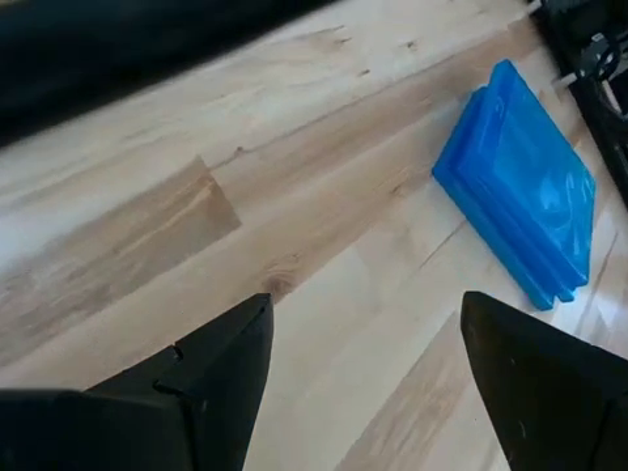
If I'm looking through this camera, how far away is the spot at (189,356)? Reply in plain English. The distance from the camera to the spot at (189,356) is 71 millimeters.
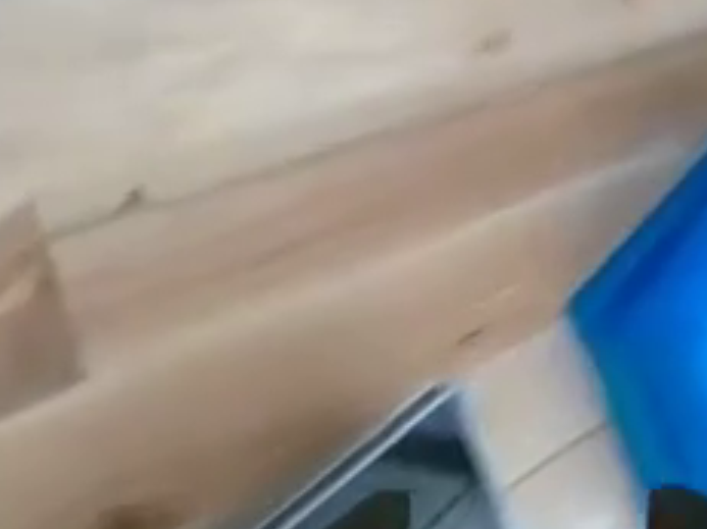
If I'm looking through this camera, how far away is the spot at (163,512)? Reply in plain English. The distance from the camera to the spot at (163,512) is 239 millimeters.
